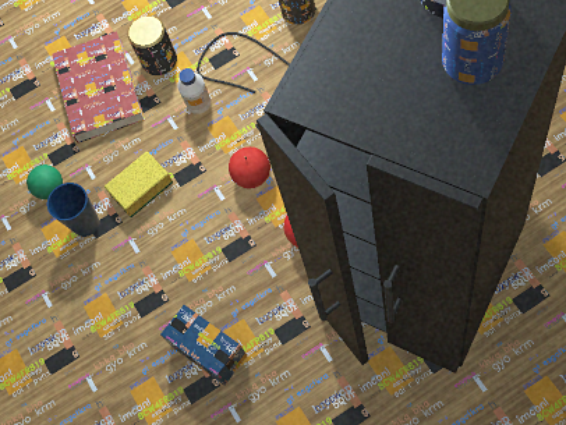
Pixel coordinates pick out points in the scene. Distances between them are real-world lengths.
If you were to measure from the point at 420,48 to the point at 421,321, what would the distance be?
1.666ft

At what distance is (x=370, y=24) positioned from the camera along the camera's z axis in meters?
1.055

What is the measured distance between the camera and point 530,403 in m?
1.550

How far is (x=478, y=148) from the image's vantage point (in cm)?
97.7

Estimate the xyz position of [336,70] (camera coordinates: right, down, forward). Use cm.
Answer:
(5.9, -15.7, 103.7)

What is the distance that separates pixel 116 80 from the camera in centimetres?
187.4

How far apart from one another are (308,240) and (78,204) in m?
0.673

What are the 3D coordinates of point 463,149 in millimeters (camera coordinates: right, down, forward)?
(188, -65, 979)

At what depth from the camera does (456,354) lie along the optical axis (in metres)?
1.476

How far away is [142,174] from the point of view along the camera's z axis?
1.769m

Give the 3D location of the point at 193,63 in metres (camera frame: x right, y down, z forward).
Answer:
(-0.182, -0.302, 1.902)

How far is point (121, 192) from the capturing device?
1760 mm

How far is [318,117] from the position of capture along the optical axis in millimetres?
1017

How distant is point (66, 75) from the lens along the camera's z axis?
6.214ft
